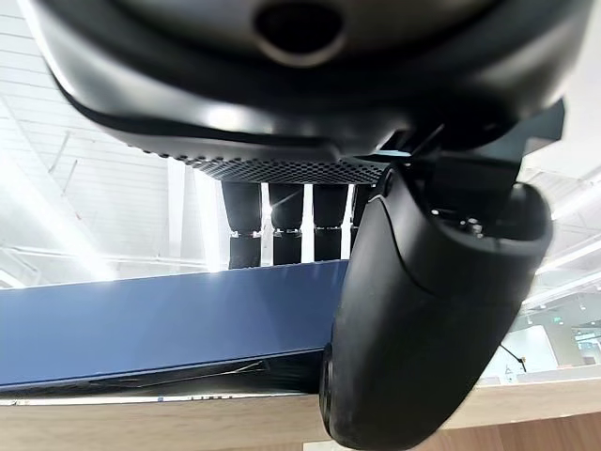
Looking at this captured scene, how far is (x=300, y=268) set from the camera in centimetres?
11.2

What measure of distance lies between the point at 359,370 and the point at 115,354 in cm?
8.3

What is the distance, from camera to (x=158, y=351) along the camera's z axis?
0.098 metres

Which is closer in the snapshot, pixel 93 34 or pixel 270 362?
pixel 93 34

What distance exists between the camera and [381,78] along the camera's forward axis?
0.047 m

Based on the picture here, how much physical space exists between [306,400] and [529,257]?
9.1 cm

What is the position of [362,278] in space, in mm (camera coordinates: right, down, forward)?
(11, 10, 65)

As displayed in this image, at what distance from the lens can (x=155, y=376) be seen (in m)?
0.099

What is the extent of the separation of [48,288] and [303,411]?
0.105 m

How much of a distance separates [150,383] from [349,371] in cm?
7.6

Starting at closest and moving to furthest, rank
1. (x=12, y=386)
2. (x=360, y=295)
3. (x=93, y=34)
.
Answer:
(x=93, y=34), (x=360, y=295), (x=12, y=386)

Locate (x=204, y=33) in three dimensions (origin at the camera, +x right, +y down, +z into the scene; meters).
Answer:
(-0.017, -0.031, 0.044)

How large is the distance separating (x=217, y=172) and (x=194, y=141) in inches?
0.99

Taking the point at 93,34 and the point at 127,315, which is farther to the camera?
the point at 127,315

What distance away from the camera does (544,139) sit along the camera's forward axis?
5.3cm

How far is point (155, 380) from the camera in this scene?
0.101 meters

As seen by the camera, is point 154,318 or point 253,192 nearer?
point 154,318

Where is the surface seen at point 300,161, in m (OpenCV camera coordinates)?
(-0.003, -0.019, 0.073)

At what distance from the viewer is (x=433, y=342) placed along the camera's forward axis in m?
0.061

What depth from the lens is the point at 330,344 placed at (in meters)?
0.088

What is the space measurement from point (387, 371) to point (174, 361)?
0.072 meters

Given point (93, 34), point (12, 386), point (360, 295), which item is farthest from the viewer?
point (12, 386)

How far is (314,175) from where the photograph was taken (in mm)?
99
